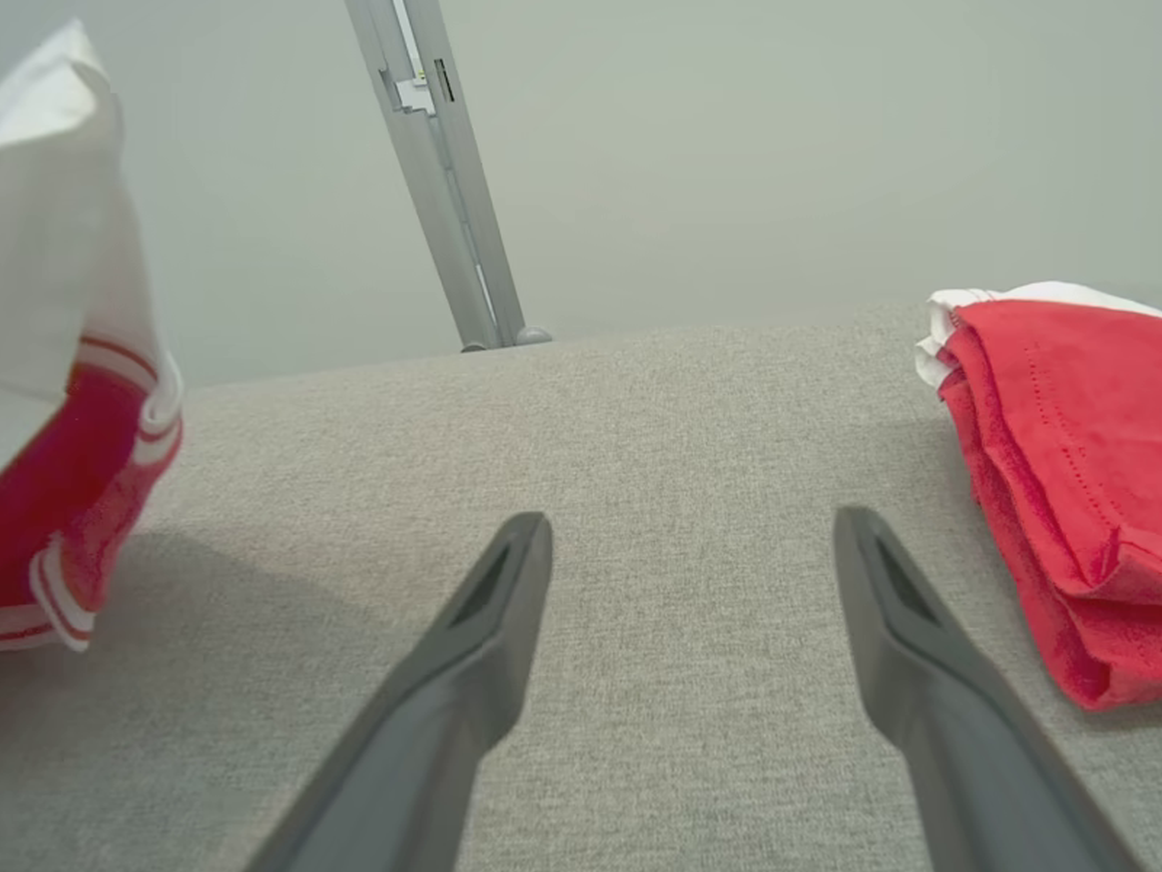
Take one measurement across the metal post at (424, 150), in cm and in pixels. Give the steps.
Real size ≈ 7.4 cm
Endpoints: (399, 159), (472, 135)
Size in the image = √((472 − 399)² + (159 − 135)²) = 77 px
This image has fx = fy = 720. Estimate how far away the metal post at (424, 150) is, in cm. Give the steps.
Distance = focal length × real size ÷ size in the image = 720 × 7.4 ÷ 77 = 69.2 cm
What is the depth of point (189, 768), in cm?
21.1
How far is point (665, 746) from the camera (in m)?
0.200
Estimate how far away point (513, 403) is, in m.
0.372
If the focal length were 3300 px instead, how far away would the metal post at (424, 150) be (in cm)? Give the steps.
Distance = focal length × real size ÷ size in the image = 3300 × 7.4 ÷ 77 = 317.1 cm
